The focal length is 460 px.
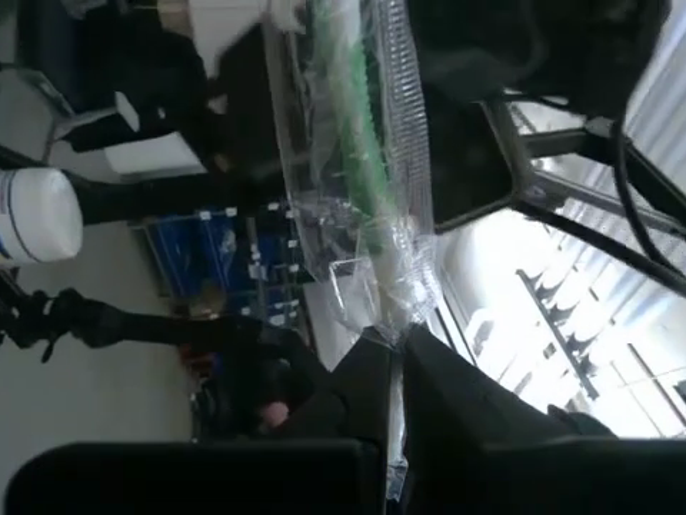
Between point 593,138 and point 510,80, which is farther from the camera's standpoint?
point 593,138

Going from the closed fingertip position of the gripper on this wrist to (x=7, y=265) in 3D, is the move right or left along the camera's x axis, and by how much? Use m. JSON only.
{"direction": "left", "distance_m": 0.386}

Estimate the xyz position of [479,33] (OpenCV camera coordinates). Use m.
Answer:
(0.040, -0.065, 0.134)

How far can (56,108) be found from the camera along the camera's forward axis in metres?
2.111

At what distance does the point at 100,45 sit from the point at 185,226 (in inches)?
106.87

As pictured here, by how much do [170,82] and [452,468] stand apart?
2.654 metres

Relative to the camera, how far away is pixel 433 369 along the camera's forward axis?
80 mm

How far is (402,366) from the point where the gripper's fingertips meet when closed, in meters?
0.017

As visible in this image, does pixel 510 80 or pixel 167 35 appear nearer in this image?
pixel 510 80

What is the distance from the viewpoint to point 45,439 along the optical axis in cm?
249.4

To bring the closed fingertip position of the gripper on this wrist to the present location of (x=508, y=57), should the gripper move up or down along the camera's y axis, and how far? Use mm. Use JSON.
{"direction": "up", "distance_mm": 79}

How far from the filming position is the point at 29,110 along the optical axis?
2522 millimetres

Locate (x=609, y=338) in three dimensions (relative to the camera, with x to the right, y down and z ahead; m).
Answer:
(1.279, 0.387, 2.171)

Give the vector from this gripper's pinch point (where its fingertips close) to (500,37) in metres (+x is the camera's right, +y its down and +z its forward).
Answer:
(0.033, -0.084, 0.025)

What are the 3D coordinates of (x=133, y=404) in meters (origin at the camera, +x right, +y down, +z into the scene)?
(-1.798, 1.261, 3.995)

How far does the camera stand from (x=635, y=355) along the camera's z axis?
84.52 inches

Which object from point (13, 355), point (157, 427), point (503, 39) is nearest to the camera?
point (503, 39)

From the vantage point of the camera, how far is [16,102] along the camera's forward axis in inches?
96.61

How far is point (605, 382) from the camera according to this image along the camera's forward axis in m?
2.208

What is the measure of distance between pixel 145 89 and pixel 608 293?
2468 millimetres

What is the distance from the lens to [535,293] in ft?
8.189

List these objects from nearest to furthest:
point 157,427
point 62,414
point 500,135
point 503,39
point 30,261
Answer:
point 503,39, point 500,135, point 30,261, point 62,414, point 157,427

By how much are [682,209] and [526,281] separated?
2.006 meters

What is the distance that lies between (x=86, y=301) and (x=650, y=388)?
2.332m

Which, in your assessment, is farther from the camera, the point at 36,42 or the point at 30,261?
the point at 36,42

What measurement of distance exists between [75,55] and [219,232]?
116.04 inches

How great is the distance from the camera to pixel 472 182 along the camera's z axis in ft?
0.636
